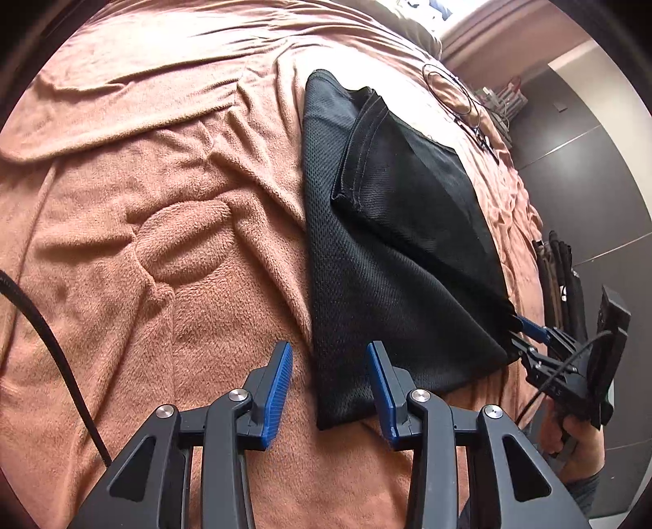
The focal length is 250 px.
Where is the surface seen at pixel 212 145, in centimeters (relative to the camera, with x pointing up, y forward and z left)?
(9.0, 13.6, 7.6)

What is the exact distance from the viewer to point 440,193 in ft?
0.706

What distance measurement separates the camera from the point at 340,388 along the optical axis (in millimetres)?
121

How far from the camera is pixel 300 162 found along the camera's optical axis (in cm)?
16.3

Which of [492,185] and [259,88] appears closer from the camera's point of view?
[259,88]

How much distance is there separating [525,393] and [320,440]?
33.6 centimetres

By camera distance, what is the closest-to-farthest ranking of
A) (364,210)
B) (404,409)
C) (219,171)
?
(404,409) → (219,171) → (364,210)

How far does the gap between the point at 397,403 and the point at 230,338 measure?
0.081m

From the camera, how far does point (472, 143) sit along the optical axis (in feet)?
1.384

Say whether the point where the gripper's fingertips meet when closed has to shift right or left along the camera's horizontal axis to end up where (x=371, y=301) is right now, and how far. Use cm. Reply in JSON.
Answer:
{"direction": "right", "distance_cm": 2.5}

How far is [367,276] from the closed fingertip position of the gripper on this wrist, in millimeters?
47

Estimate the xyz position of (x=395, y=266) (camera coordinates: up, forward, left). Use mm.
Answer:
(10, 162, -45)

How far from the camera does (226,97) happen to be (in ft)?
0.500

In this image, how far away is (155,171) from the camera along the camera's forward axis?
11.2 cm

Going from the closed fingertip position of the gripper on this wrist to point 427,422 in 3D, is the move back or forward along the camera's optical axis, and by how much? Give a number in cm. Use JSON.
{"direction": "back", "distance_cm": 6.7}

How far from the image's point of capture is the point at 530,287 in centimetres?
34.2

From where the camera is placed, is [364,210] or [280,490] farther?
[364,210]

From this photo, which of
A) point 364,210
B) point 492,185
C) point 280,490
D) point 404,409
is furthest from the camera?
point 492,185

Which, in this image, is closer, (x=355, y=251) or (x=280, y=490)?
(x=280, y=490)

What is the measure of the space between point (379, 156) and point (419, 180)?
0.045 meters

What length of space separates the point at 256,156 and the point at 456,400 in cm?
24.0

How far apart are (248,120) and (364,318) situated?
0.540 ft

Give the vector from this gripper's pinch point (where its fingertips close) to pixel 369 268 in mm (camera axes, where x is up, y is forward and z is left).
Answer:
(43, 17, -25)

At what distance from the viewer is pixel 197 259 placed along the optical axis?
112mm

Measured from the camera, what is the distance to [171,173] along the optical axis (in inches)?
4.53

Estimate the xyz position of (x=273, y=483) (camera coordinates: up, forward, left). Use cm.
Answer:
(-10.3, 9.5, 2.8)

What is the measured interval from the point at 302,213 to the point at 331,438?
132 millimetres
